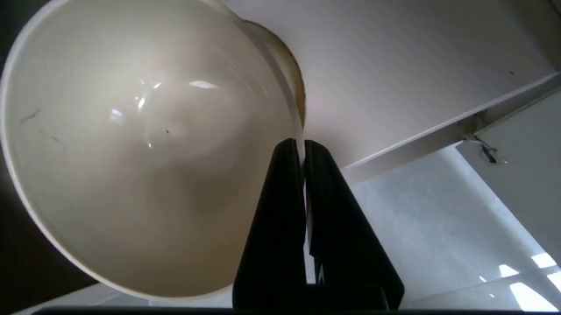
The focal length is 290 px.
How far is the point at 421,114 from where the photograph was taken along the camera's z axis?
0.608 ft

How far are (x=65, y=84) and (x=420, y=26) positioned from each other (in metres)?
0.221

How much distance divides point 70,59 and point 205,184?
0.103 m

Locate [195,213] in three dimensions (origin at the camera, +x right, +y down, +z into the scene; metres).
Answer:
(-0.055, 0.038, 0.188)

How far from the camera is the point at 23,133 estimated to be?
0.155 m

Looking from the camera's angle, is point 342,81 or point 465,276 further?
point 465,276

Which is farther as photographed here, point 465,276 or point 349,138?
point 465,276

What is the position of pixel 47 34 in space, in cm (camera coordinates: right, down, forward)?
(-11.7, -6.1, 14.3)

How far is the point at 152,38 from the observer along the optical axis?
16.1cm

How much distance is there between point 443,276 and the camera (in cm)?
52.0

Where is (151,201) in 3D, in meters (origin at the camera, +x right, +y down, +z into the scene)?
(-0.084, 0.030, 0.187)

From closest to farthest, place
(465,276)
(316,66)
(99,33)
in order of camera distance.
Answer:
(99,33)
(316,66)
(465,276)

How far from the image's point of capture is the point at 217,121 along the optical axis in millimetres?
185

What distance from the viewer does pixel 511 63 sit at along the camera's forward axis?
6.57 inches

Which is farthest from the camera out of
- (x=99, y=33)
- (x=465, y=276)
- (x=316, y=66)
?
(x=465, y=276)

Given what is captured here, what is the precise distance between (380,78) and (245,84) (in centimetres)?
9.5

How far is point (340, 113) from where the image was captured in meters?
0.208

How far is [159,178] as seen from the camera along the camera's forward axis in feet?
0.630

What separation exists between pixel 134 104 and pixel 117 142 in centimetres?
2.7

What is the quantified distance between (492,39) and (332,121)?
10.6 cm

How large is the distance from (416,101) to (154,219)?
18.6 centimetres

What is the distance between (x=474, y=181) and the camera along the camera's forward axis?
1.656 ft
